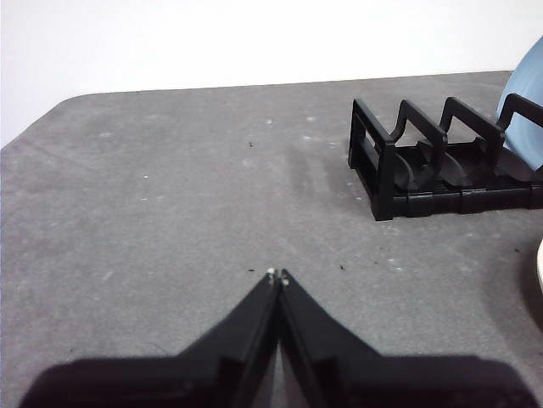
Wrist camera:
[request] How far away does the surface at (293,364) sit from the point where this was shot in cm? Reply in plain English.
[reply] The depth is 9.4 cm.
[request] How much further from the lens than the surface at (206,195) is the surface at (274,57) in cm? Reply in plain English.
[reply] by 32.4 cm
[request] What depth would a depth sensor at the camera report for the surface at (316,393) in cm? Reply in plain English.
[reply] That's 7.0 cm.
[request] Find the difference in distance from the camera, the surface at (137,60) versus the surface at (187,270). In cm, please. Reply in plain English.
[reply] It's 40.3 cm deeper.
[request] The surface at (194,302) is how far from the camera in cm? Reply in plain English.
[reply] I'd say 28.2 cm.
